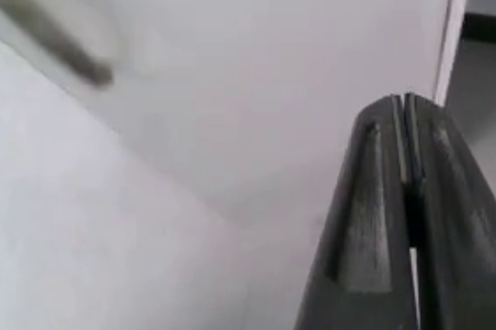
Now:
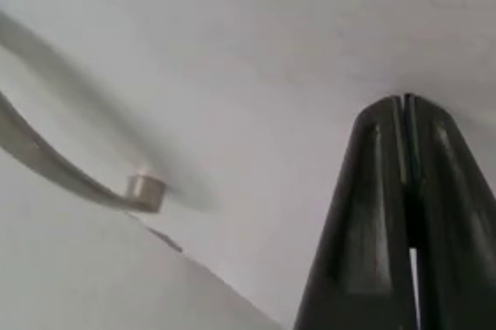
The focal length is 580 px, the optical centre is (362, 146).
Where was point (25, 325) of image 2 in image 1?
out of view
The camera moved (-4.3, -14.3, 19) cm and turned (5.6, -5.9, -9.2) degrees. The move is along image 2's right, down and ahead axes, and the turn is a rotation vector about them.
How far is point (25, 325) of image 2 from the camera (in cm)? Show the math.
Same point in image 1: out of view, so can't triangulate
Depth ≈ 87.6 cm
